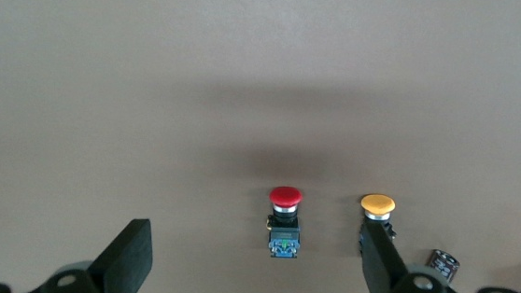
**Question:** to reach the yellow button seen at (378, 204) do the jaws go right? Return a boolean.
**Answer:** true

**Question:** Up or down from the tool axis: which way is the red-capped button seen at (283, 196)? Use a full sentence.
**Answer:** For pointing at the red-capped button seen at (283, 196), the required vertical shift in the end effector's frame is down.

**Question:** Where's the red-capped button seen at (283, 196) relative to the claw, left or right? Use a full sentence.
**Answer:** Relative to my fingers, the red-capped button seen at (283, 196) is on my right.

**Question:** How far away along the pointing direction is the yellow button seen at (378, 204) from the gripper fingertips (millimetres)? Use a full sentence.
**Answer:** The fingertips would draw even with the yellow button seen at (378, 204) after a forward move of 243 millimetres.

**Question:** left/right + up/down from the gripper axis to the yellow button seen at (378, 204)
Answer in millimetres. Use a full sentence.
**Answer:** The sideways and vertical offset from the gripper's axis to the yellow button seen at (378, 204) is 122 millimetres to the right and 91 millimetres down.

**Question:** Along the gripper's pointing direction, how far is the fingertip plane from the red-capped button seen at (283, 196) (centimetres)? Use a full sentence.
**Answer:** Along where the gripper points, the separation between its tips and the red-capped button seen at (283, 196) is 25.0 centimetres.

